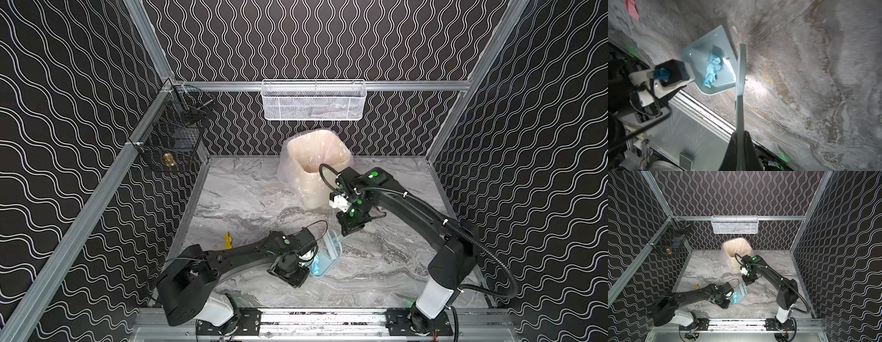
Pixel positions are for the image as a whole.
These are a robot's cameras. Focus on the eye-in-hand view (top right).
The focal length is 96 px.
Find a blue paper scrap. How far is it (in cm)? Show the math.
Pixel: (712, 69)
Opposite edges: (708, 86), (716, 55)
Apparent size = √((716 - 708)² + (86 - 55)²) = 32 px
Real size ≈ 7.7 cm
Depth = focal length × real size / apparent size = 96 × 7.7 / 32 = 23.1 cm
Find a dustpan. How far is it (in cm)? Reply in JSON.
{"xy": [696, 59], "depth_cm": 24.1}
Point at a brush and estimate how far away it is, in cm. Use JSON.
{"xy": [740, 70], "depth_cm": 10.9}
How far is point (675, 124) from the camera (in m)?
0.416
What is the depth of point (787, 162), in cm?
32.8
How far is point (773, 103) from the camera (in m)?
0.252
